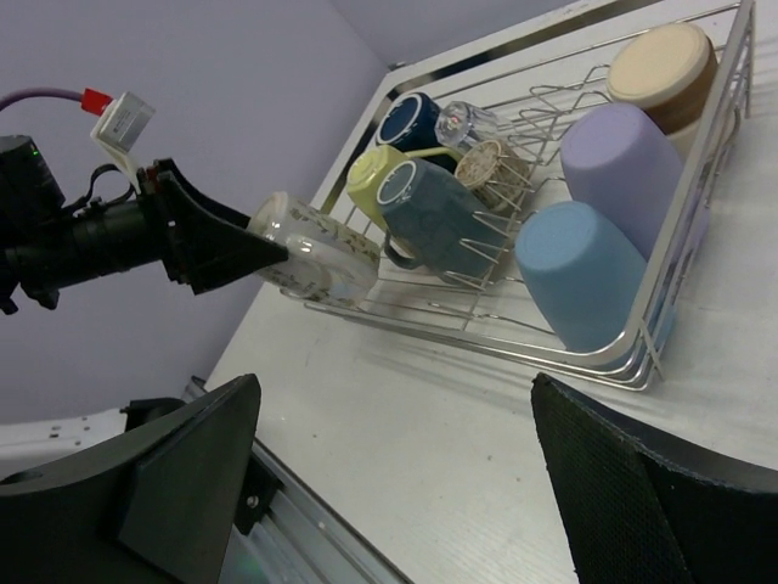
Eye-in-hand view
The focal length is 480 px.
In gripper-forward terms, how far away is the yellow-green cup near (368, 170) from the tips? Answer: Approximately 12.4in.
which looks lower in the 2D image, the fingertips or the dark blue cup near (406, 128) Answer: The fingertips are lower in the 2D image.
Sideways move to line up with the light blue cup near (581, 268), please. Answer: Close to 3.9in to the right.
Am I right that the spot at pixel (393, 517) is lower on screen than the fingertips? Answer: Yes.
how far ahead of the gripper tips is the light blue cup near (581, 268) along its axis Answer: About 3.8in, forward only.
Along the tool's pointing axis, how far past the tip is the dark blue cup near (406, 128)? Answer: Around 15.6in to go.
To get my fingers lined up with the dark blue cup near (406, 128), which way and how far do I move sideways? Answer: Should be 0.4in to the right.
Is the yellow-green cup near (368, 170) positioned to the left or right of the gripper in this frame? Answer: Pretty sure it's left.
